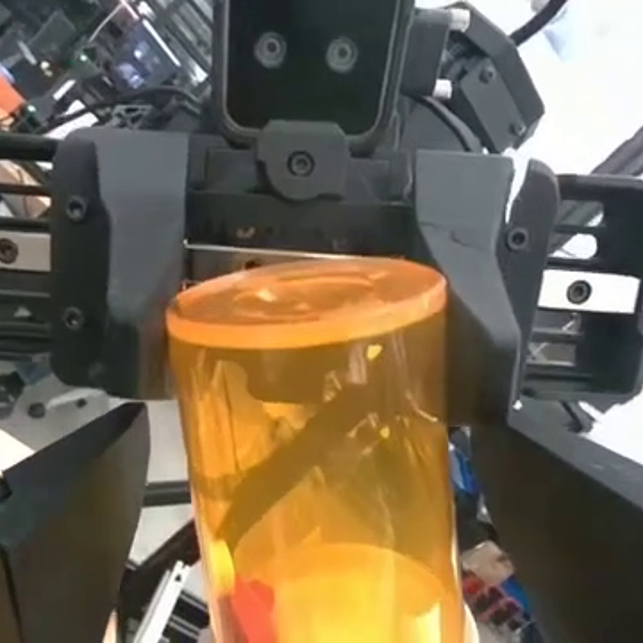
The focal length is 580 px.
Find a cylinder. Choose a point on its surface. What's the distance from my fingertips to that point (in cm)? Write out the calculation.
Where the fingertips would meet: at (319, 428), depth: about 11.0 cm
Cylinder: at (308, 338), depth: about 7.1 cm
Forward = object depth - fingertip depth = 7.1 - 11.0 = -3.9 cm
Right of the fingertips: about -0.5 cm
Down from the fingertips: about -1.8 cm
Straight-line distance = sqrt(forward^2 + right^2 + down^2) = sqrt((-3.9)^2 + (-0.5)^2 + (-1.8)^2) = 4.3 cm
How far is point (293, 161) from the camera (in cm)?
14.7
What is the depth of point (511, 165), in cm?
13.0
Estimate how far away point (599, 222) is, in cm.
15.3
